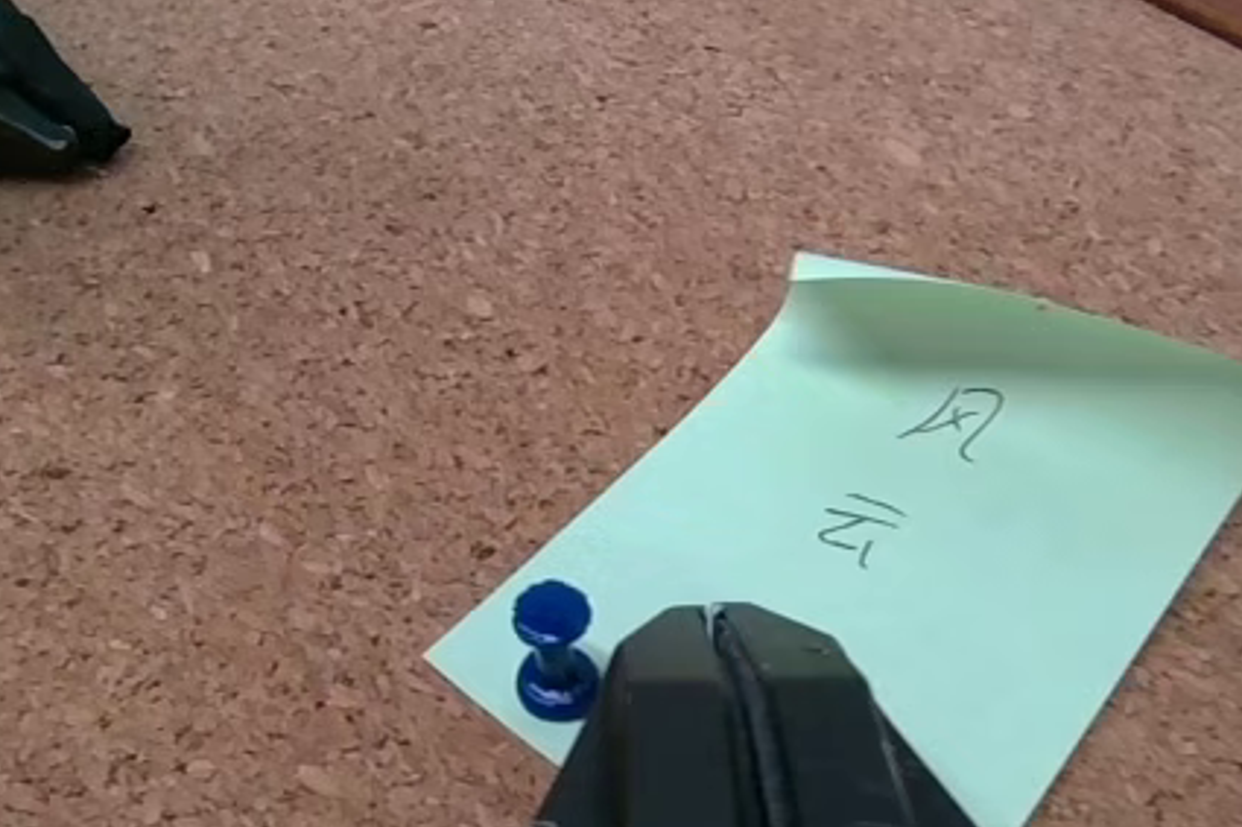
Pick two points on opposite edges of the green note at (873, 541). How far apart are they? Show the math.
Real span ≈ 5.2 cm
Edge pixels: (684, 415), (1107, 697)
Span in pixels = √((1107 - 684)² + (697 - 415)²) = 508 px
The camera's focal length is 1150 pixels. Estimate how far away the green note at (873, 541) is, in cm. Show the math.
Distance from the camera = focal length · real span / span in pixels = 1150 · 5.2 / 508 = 11.8 cm
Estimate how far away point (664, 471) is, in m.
0.123
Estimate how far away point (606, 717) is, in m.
0.085
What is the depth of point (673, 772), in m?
0.073
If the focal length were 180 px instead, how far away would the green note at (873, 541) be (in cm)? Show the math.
Distance from the camera = focal length · real span / span in pixels = 180 · 5.2 / 508 = 1.8 cm
